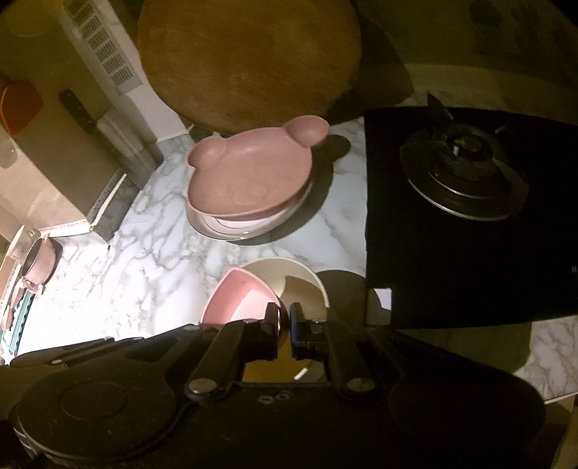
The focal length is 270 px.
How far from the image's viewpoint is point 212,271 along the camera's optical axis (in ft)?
1.137

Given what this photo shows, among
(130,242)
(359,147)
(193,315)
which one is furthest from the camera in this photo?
(130,242)

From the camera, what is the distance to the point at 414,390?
52 mm

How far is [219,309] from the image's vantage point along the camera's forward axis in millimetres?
177

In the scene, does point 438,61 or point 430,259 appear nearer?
point 430,259

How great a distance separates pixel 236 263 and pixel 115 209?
0.340 meters

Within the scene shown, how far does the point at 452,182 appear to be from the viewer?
284 millimetres

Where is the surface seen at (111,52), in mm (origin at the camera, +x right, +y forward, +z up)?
(-339, 343, 379)

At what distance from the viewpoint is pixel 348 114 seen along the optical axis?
0.455 meters

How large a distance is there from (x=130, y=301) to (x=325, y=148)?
1.315 feet

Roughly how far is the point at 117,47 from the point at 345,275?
0.568 metres

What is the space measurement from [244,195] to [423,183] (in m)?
0.247

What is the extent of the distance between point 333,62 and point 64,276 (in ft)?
2.351

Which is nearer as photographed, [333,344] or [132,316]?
[333,344]

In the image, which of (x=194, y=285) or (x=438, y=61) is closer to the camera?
(x=194, y=285)

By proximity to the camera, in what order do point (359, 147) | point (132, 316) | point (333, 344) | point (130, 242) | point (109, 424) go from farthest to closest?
point (130, 242) → point (359, 147) → point (132, 316) → point (333, 344) → point (109, 424)

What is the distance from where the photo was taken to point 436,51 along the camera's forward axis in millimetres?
366

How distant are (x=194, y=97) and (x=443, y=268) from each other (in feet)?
1.551

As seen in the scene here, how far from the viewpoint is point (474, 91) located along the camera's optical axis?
0.394m

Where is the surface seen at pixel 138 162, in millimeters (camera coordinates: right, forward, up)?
(-330, 530, 190)

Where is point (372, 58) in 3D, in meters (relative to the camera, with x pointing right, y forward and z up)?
(0.179, 0.424, 0.377)

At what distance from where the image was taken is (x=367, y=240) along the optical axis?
29.7 cm

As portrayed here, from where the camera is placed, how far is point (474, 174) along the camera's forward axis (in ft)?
0.850
